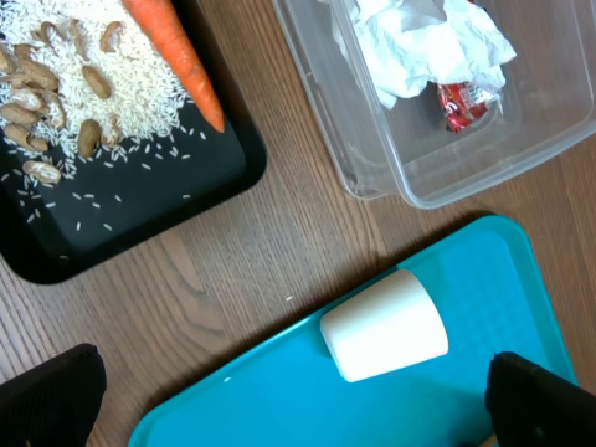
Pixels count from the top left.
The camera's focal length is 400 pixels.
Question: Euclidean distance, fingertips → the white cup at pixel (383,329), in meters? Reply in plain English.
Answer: Straight-line range from the fingertips to the white cup at pixel (383,329): 0.240 m.

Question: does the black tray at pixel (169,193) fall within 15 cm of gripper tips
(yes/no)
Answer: no

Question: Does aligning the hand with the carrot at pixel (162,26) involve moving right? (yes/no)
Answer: no

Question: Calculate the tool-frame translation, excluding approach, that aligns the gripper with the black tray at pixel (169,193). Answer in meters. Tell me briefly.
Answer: Go 0.100 m left and 0.045 m down.

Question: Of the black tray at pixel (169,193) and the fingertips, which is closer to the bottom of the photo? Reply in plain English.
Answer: The fingertips are closer to the bottom edge than the black tray at pixel (169,193).

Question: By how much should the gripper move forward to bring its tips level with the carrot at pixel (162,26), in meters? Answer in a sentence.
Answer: The fingertips would come level with the carrot at pixel (162,26) after a forward move of 0.234 m.

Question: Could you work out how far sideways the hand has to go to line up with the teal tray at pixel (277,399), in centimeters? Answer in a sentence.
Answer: Measured left/right from the fingertips, the teal tray at pixel (277,399) sits 1.7 cm left.

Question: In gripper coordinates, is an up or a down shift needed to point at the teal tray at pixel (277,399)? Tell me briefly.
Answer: Shift down.

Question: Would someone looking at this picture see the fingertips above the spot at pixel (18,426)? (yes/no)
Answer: Yes.

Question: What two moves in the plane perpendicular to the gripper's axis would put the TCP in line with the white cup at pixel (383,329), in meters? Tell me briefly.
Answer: Move 0.069 m right and 0.143 m down.

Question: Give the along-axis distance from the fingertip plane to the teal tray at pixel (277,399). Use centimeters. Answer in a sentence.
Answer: Projected onto the approach axis, the distance from the fingertips to the teal tray at pixel (277,399) comes to 18.4 cm.

